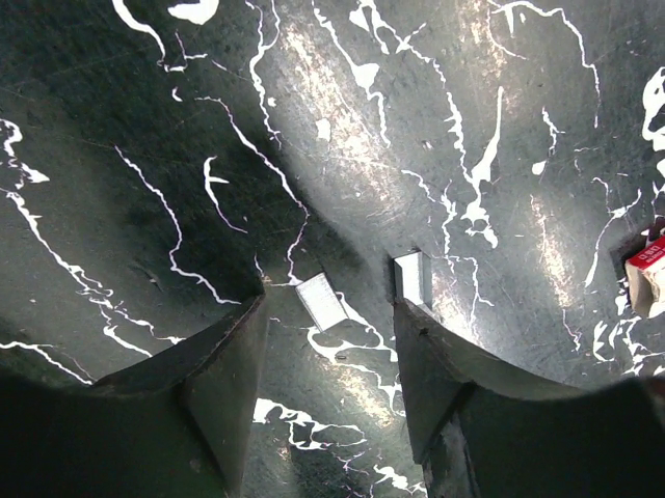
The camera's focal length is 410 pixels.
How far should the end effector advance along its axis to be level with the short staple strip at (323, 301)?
Estimated 0.3 in.
